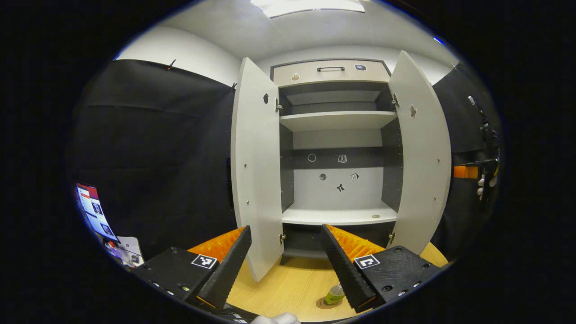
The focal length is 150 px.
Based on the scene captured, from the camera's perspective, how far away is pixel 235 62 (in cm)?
139.5

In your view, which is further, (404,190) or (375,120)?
(375,120)

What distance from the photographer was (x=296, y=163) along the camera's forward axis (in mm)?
745

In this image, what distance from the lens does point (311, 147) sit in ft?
2.380

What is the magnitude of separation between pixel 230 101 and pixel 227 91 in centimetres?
11.5

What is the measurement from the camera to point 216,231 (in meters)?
0.912

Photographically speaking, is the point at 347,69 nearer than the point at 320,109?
Yes

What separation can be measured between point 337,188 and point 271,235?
1.428 ft

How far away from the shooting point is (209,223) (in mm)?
869

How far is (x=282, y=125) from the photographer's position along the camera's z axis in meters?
0.592

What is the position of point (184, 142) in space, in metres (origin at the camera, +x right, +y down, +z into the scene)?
(-0.659, -0.152, 0.741)

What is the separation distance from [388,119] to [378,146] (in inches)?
8.64

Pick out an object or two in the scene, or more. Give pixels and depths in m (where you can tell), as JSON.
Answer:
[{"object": "cabinet", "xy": [338, 135], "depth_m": 0.688}, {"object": "coaster", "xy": [323, 306]}, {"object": "wooden table", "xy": [288, 283]}]

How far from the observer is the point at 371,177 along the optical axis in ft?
2.129

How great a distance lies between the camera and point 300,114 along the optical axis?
50.4 cm

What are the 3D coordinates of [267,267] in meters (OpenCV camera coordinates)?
(-0.067, 0.398, 0.361)

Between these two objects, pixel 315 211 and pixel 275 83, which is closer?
pixel 275 83

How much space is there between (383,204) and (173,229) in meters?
1.232
